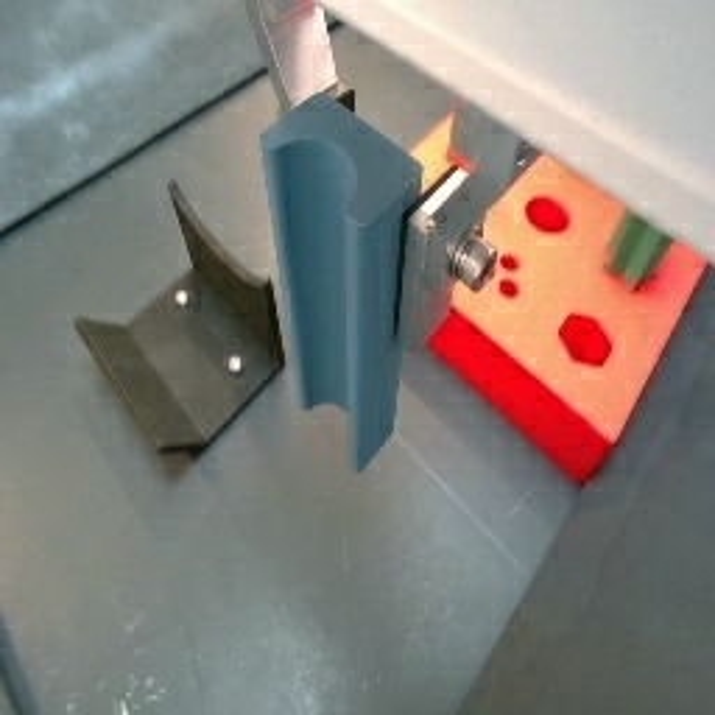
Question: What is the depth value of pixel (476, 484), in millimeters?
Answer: I'd estimate 303 mm.

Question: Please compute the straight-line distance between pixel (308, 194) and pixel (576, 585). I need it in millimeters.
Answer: Just about 227 mm.

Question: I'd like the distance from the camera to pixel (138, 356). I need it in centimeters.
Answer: About 34.1 cm from the camera.

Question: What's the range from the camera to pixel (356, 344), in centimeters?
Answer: 12.7 cm, roughly.

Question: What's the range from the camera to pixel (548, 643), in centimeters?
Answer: About 23.0 cm from the camera.

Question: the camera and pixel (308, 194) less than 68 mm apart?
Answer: Nope.

